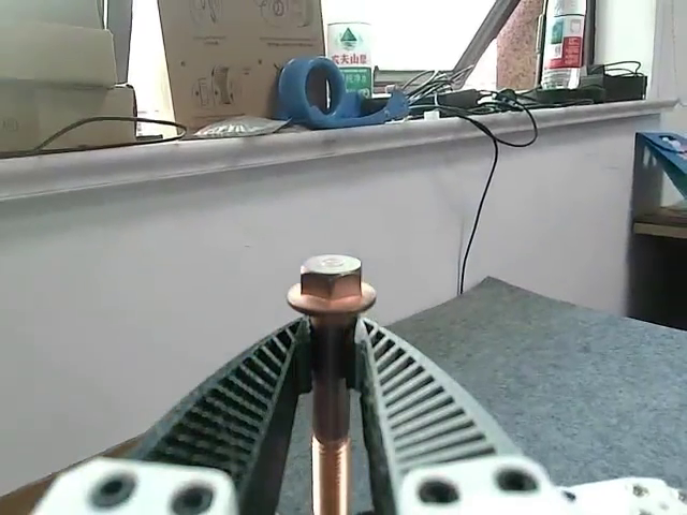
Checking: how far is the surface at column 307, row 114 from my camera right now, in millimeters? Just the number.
502

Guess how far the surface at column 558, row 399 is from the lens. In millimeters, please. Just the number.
460

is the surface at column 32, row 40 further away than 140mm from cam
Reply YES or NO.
YES

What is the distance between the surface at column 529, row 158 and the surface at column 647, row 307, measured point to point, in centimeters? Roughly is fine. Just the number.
66

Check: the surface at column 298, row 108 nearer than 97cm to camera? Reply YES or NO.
YES

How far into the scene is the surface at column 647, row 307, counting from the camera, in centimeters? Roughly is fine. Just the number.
118

